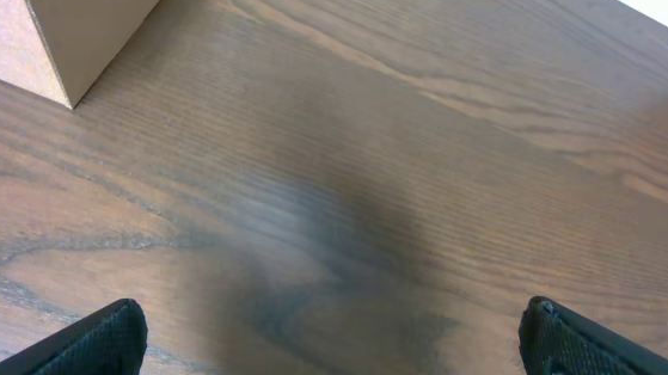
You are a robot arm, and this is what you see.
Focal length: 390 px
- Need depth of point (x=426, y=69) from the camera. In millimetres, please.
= 351
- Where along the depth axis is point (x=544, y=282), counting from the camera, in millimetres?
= 293
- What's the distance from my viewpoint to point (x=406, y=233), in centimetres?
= 27.1
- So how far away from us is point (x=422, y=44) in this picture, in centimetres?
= 36.4
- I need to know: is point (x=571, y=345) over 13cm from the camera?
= no
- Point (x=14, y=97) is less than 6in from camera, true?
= no
